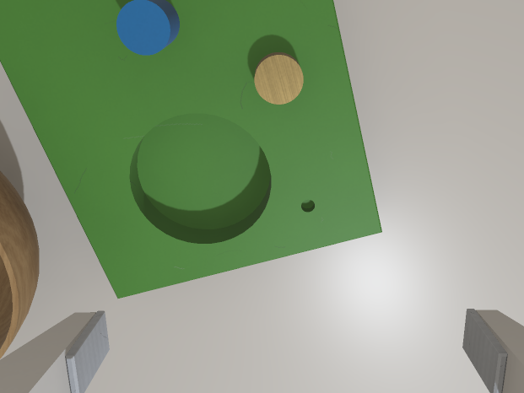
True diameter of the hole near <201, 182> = 5.3 cm
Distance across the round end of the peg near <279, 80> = 1.7 cm
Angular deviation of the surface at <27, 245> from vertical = 7 degrees
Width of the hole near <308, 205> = 0.5 cm
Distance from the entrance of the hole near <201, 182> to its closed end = 1.3 cm
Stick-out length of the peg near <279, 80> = 0.7 cm
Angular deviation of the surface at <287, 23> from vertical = 90 degrees
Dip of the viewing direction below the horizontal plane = 66 degrees
